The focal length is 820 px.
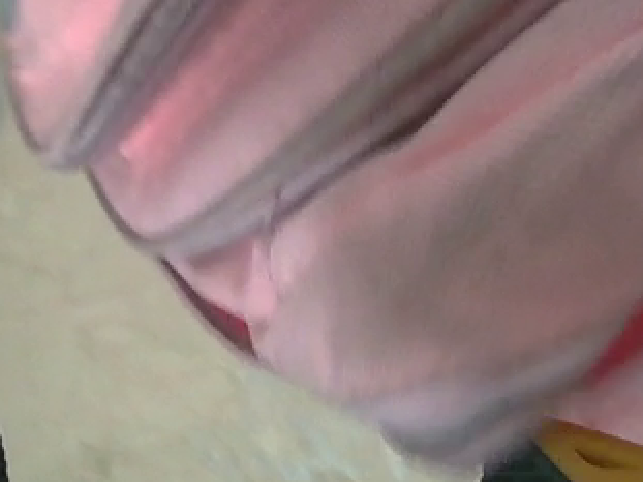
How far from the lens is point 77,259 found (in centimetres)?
39.0

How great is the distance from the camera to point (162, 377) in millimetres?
372

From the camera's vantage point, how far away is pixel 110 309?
0.38m

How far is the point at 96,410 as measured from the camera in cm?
41.3

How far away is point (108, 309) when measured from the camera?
15.11 inches

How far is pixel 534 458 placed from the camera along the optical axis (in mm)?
85

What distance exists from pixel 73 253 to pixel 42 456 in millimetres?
140

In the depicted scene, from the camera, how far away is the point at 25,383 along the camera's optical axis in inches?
17.81

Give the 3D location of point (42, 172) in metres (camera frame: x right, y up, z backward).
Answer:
(-0.137, 0.033, -0.388)

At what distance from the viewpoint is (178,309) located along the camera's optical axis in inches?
13.83

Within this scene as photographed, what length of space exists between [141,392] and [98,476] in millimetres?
75

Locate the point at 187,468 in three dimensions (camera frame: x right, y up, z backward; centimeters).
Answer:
(-6.2, -10.3, -37.8)

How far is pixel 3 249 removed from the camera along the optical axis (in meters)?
0.43

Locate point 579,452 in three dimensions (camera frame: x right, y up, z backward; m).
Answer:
(0.026, -0.021, -0.086)

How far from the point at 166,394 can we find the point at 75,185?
0.346 ft
